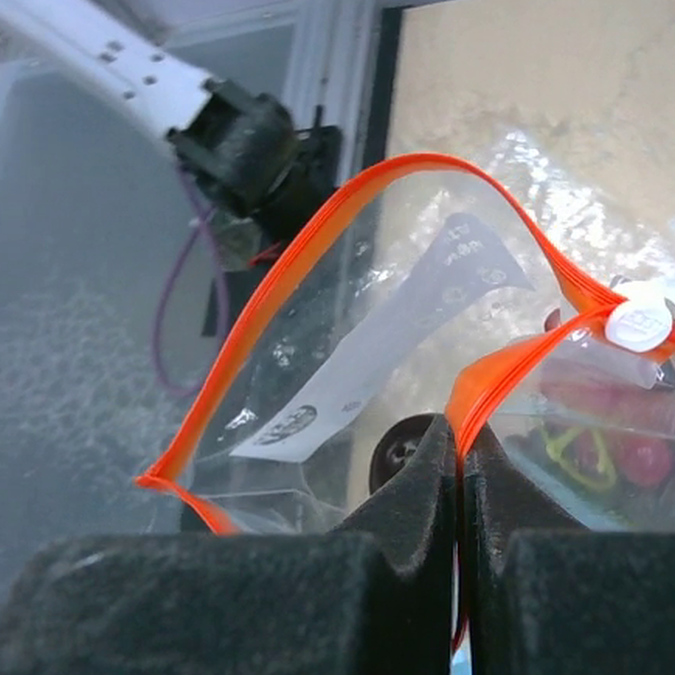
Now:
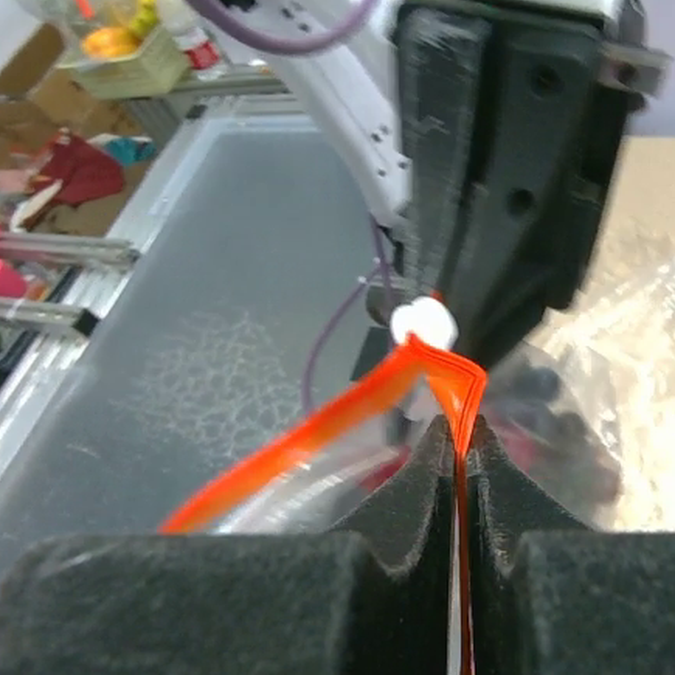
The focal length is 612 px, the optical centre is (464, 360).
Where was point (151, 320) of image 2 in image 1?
out of view
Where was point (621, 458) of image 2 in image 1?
hidden
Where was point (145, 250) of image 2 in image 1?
out of view
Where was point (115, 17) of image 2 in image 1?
out of view
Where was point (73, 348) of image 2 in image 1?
out of view
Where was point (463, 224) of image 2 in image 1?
moved
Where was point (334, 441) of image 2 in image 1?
moved
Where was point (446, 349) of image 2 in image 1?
moved
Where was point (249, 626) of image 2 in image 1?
on the gripper
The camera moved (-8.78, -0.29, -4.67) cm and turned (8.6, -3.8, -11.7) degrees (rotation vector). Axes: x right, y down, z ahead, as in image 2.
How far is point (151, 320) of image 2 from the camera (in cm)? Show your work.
In image 1: out of view, so can't triangulate
Depth ~ 74.8 cm
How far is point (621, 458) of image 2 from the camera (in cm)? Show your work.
In image 1: hidden, so can't triangulate
Depth ~ 51.8 cm
